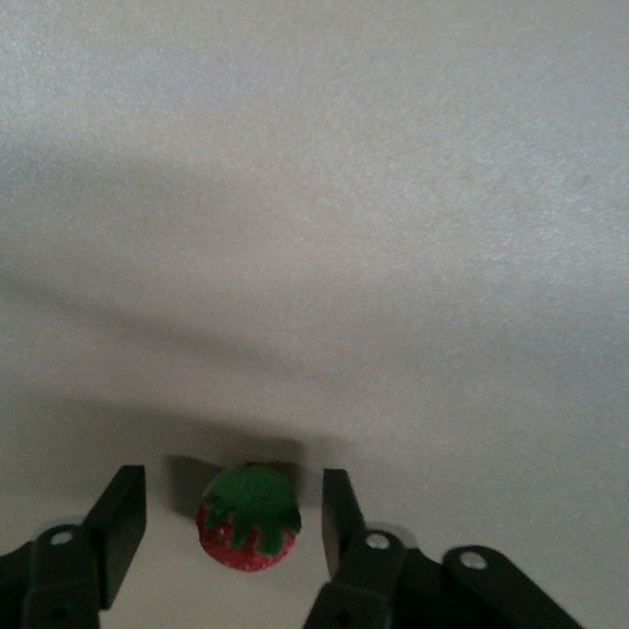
- width of the strawberry: 3.0cm.
